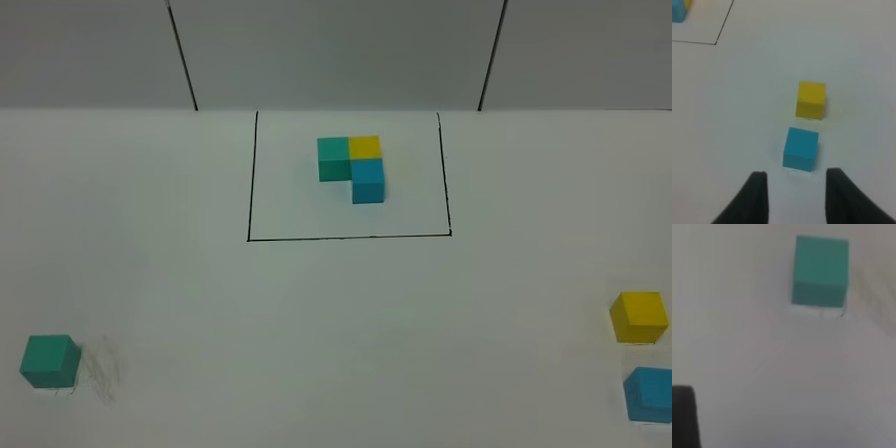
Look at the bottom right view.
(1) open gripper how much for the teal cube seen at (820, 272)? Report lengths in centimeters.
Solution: 3.9 cm
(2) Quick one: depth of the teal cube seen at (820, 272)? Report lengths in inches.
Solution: 15.0 in
